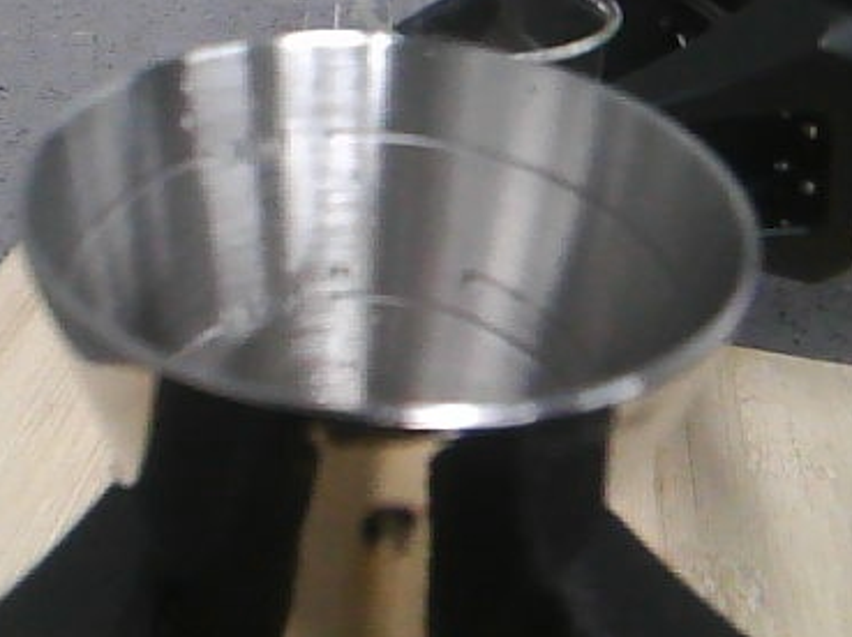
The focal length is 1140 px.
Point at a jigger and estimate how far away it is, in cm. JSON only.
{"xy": [391, 264], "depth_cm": 9.8}
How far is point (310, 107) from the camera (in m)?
0.09
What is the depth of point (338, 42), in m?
0.09
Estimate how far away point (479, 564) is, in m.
0.07
